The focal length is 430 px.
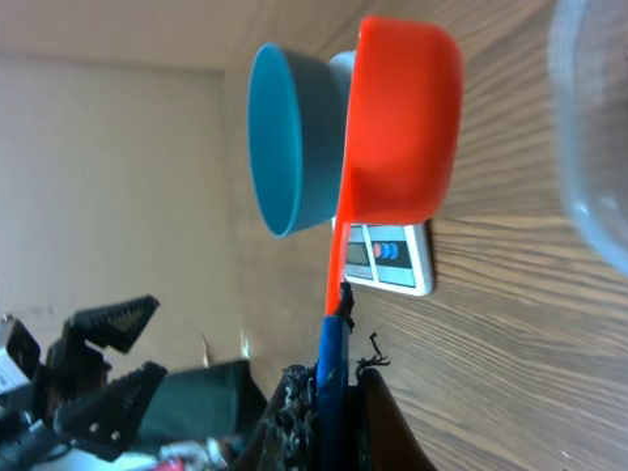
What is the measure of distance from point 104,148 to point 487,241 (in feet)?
3.25

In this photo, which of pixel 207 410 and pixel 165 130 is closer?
pixel 165 130

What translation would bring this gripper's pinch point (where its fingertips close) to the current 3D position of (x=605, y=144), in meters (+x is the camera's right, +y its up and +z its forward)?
(0.093, 0.066, 0.044)

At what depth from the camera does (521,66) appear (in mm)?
241

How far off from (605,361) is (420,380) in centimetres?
18.9

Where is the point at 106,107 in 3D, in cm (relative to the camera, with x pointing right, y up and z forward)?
(-48.0, 29.7, 102.4)

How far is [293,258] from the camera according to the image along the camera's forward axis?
0.71 meters

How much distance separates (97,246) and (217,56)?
532 mm

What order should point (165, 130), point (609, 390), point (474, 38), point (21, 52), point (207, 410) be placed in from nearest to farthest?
point (609, 390), point (474, 38), point (21, 52), point (165, 130), point (207, 410)

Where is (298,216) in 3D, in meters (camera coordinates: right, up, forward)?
(-0.011, 0.015, 0.338)

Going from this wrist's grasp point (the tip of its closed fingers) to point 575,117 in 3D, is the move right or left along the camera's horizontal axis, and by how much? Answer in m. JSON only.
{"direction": "right", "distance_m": 0.082}

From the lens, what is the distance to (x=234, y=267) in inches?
46.64

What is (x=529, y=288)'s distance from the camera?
0.25 meters

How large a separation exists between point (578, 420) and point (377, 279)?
8.21 inches

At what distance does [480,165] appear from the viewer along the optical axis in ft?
0.93

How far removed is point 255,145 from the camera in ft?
1.50

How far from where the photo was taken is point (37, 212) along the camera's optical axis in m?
1.00

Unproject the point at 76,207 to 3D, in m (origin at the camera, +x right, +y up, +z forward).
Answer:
(-0.550, 0.065, 1.029)

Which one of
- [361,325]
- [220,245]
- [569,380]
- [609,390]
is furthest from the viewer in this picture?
[220,245]

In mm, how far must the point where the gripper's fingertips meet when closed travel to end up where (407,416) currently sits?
355

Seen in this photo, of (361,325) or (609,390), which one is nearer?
(609,390)

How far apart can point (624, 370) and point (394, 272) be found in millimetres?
196

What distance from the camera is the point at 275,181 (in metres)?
0.46

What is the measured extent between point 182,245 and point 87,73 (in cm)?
44.9

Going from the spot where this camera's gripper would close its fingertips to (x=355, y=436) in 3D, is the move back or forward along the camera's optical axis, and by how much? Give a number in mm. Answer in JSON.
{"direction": "back", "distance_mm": 21}

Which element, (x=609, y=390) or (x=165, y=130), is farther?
(x=165, y=130)

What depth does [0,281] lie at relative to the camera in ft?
3.27
